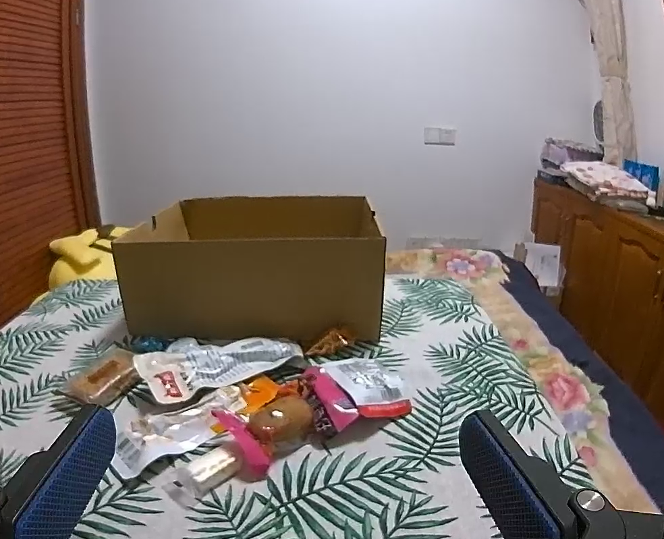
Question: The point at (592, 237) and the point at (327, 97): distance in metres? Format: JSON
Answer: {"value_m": 1.46}

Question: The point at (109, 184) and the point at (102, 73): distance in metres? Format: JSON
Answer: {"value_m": 0.68}

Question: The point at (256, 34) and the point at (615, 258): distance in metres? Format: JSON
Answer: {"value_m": 2.00}

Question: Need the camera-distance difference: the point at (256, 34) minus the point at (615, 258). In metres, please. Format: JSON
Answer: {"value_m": 0.49}

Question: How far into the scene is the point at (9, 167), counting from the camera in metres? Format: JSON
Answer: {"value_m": 0.85}

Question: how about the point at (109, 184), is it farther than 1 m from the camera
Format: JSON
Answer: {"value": true}

